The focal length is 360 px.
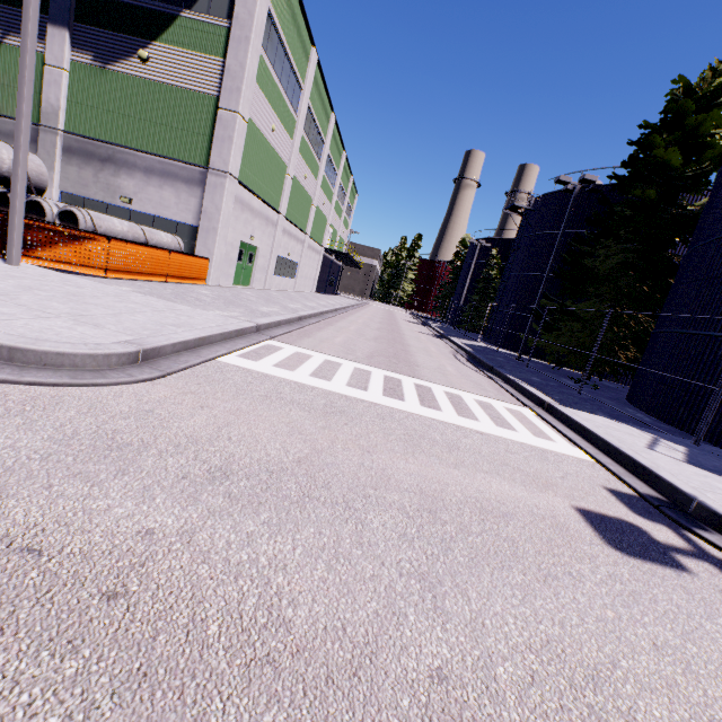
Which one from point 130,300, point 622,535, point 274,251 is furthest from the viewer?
point 274,251

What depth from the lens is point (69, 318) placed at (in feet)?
17.3

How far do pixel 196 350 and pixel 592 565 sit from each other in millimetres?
5936

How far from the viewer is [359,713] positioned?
5.06 ft

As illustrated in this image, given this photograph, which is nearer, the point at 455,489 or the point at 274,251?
the point at 455,489

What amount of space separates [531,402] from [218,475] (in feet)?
27.9

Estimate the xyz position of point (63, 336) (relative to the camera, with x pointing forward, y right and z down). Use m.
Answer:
(4.45, -3.66, -0.30)

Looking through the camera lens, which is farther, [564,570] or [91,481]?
[564,570]

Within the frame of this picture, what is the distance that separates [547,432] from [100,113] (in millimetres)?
21874

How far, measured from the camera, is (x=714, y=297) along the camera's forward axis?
1091 cm

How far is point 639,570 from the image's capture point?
3156mm

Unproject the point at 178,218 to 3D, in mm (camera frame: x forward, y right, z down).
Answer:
(16828, -8493, -6652)

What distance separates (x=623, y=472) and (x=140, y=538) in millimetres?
6357

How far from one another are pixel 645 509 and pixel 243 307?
1376 cm

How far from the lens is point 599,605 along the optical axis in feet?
8.50

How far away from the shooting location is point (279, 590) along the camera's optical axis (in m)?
2.03

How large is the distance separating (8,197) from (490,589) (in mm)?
16709

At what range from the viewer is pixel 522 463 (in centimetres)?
501

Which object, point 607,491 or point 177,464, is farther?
point 607,491

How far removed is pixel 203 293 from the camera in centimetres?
1435

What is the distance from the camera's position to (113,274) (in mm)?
11250

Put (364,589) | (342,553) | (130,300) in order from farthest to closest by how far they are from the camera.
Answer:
(130,300)
(342,553)
(364,589)

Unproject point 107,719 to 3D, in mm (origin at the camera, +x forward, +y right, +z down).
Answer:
(1320, -926, 1310)
